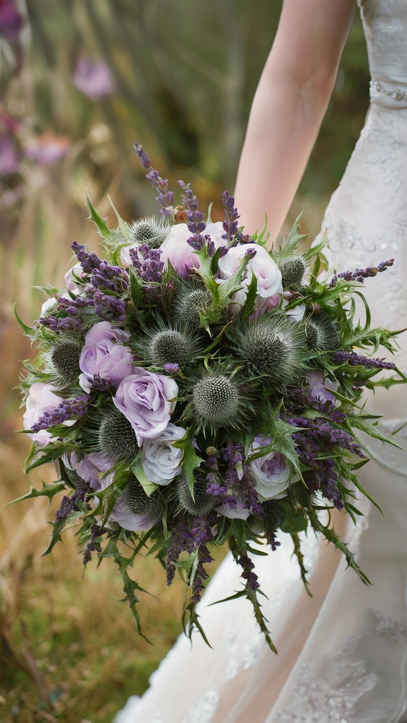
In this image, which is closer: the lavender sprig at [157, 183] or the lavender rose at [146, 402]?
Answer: the lavender rose
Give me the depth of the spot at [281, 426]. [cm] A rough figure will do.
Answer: 71 cm
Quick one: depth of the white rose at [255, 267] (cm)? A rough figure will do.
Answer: 74 cm
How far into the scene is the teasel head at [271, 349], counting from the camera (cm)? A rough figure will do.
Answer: 72 cm
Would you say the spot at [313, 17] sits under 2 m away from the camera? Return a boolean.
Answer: true
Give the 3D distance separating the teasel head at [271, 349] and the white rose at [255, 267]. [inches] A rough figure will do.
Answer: 3 in
